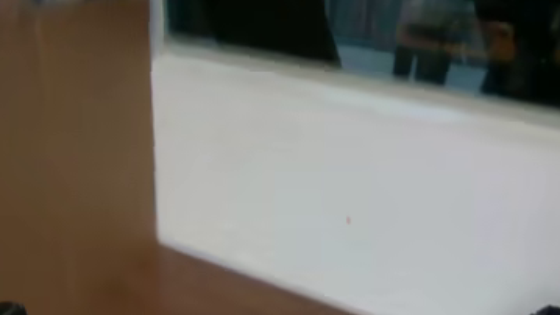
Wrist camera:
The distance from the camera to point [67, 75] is 26 in.
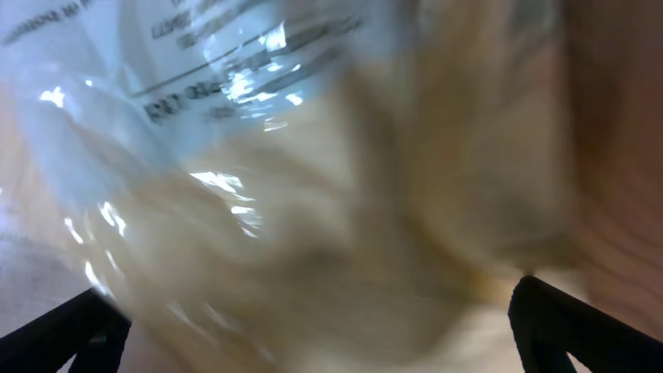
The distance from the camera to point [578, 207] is 6 in.
